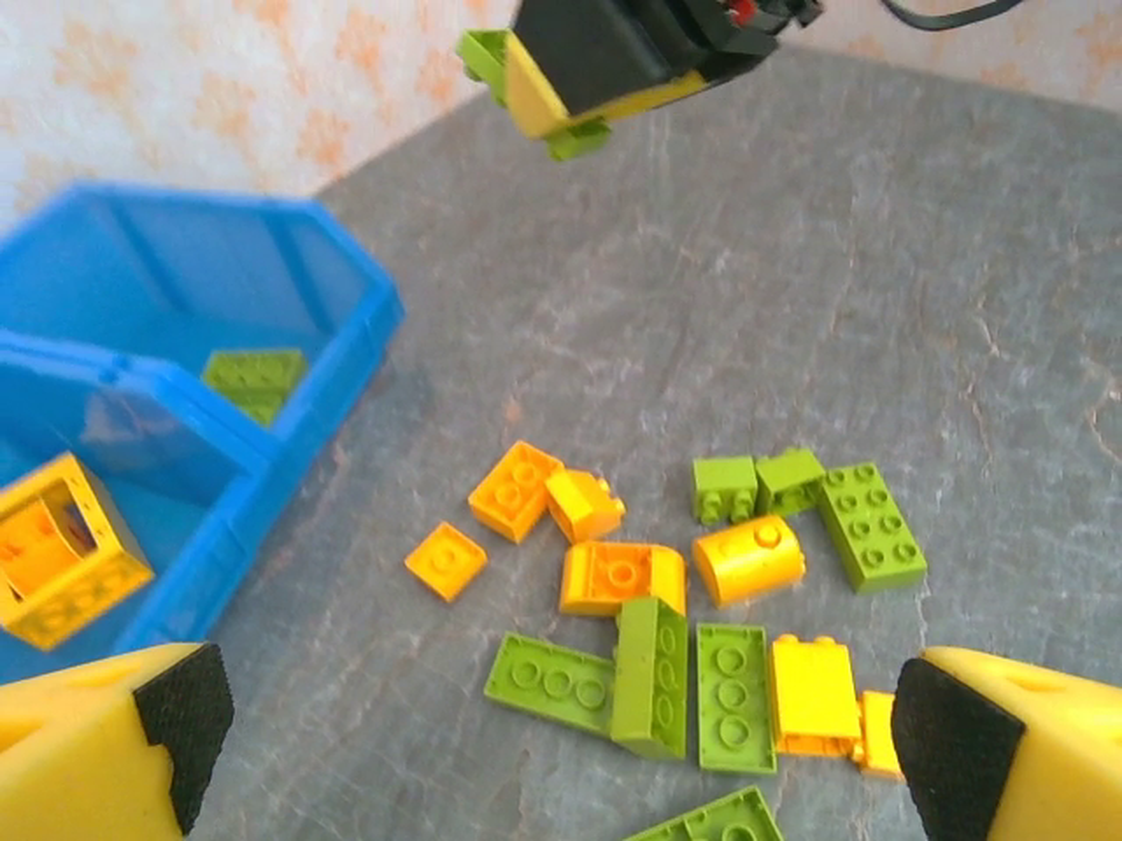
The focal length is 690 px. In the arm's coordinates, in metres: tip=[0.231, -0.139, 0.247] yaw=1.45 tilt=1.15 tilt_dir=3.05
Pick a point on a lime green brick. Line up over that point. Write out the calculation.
Lime green brick: at (882, 556)
Spot straight below the gripper: below the image
Error right in the image ≈ 0.138 m
Error up in the image ≈ 0.131 m
Image right, in the arm's axes = (cos(yaw), sin(yaw)) = (cos(1.45), sin(1.45)) = (0.121, 0.993)
Image up, in the arm's axes = (-sin(yaw), cos(yaw)) = (-0.993, 0.121)
Move = error right × image right + error up × image up = 0.138 × (0.121, 0.993) + 0.131 × (-0.993, 0.121) = (-0.113, 0.153) m
Target = tip + move = (0.231, -0.139) + (-0.113, 0.153) = (0.118, 0.014) m
Distance to move = √((-0.113)² + 0.153²) = 0.190 m
Lined up to begin with (within 0.02 m)? 0.190 ≥ 0.02, so no
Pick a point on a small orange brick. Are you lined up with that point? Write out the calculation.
Small orange brick: at (449, 559)
Spot straight below the gripper: below the image
Error right in the image ≈ -0.079 m
Error up in the image ≈ 0.149 m
Image right, in the arm's axes = (cos(yaw), sin(yaw)) = (cos(1.45), sin(1.45)) = (0.121, 0.993)
Image up, in the arm's axes = (-sin(yaw), cos(yaw)) = (-0.993, 0.121)
Move = error right × image right + error up × image up = -0.079 × (0.121, 0.993) + 0.149 × (-0.993, 0.121) = (-0.158, -0.060) m
Target = tip + move = (0.231, -0.139) + (-0.158, -0.060) = (0.073, -0.199) m
Distance to move = √((-0.158)² + (-0.060)²) = 0.169 m
Lined up (within 0.02 m)? 0.169 ≥ 0.02, so no
